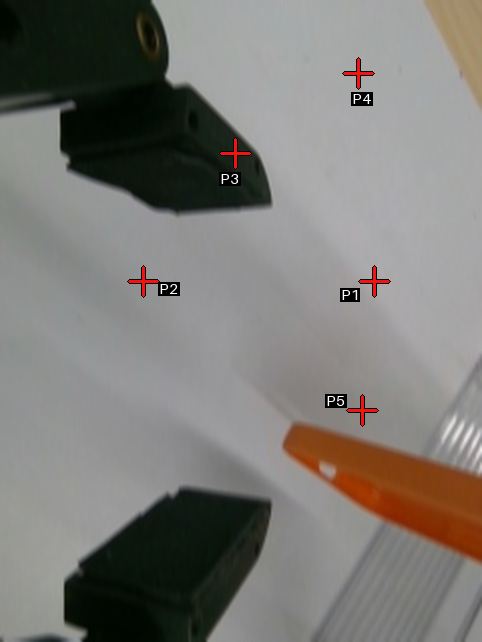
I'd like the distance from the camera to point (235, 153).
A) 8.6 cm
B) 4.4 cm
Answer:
A
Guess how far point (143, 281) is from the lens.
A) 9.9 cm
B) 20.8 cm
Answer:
B
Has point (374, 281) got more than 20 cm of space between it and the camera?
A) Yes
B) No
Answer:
A
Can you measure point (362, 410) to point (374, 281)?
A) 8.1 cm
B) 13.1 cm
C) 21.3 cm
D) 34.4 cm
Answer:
A
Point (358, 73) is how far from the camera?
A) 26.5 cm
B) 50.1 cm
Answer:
A
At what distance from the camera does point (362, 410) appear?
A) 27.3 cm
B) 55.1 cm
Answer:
A
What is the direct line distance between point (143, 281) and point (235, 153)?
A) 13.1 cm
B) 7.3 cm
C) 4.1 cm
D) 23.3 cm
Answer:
A
